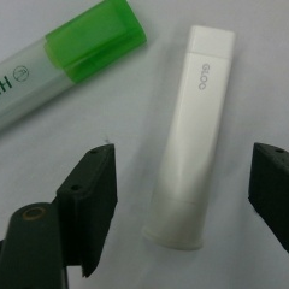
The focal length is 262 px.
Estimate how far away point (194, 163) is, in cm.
10.6
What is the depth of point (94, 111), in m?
0.127
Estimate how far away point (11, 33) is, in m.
0.129
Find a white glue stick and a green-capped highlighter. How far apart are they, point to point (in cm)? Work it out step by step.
White glue stick: pixel (190, 139), depth: about 10.5 cm
Green-capped highlighter: pixel (21, 84), depth: about 11.5 cm
Gap in the image plane: about 7.8 cm
Depth gap = 11.5 - 10.5 = 1.0 cm
Total distance = sqrt(gap in the image plane^2 + depth gap^2) = sqrt(7.8^2 + 1.0^2) = 7.9 cm
